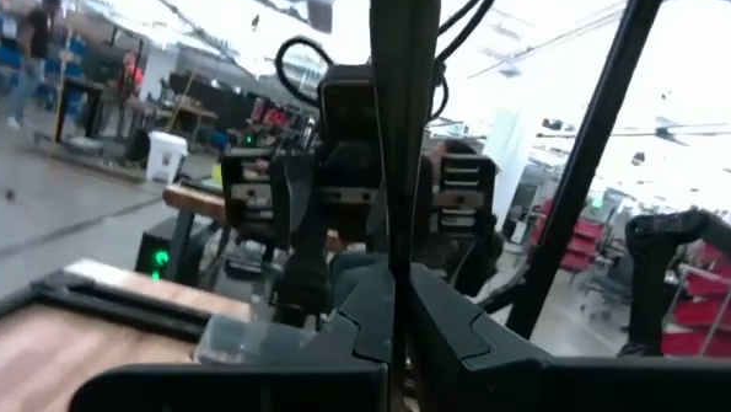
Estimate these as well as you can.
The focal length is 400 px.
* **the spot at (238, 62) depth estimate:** 5.0 m
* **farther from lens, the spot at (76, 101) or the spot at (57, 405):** The spot at (76, 101)
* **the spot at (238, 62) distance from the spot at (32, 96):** 2.5 m
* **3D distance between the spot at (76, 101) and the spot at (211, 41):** 1.8 m
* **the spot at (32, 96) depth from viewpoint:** 4.7 m
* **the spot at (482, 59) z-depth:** 4.6 m
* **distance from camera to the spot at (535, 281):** 0.6 m
